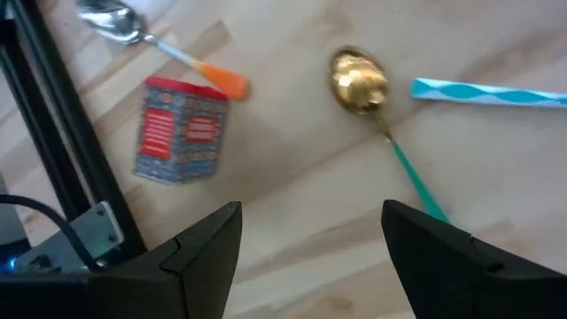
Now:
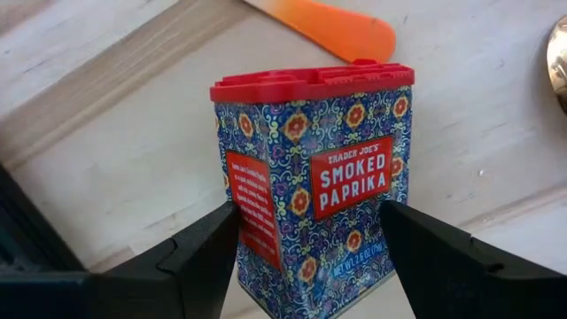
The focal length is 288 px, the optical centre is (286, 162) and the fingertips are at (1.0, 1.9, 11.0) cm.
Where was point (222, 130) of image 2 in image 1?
[149, 99]
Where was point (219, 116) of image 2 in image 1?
[150, 92]
